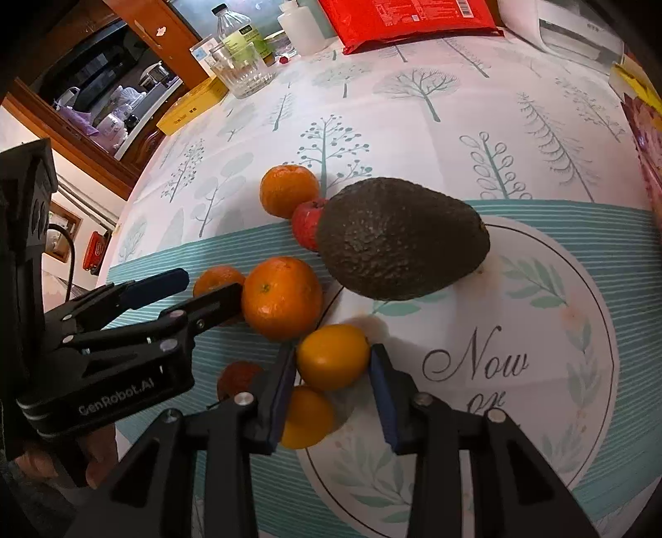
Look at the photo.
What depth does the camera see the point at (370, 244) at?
about 9.7 cm

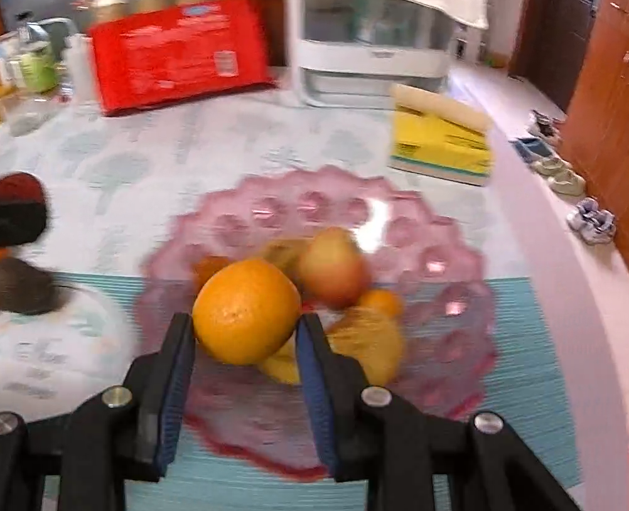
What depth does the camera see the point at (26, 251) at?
about 35.6 cm

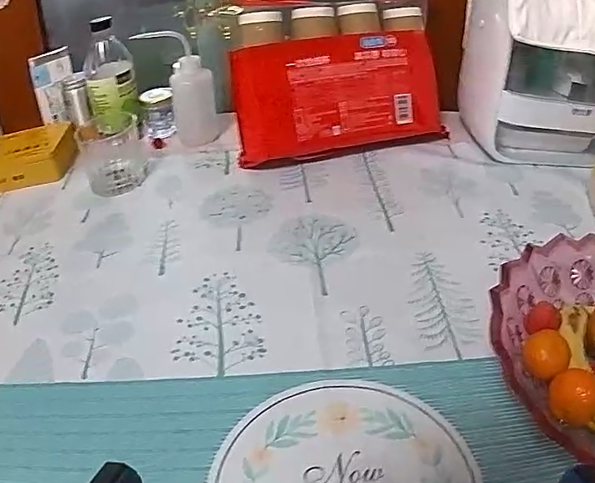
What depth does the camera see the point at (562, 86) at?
about 61.0 cm

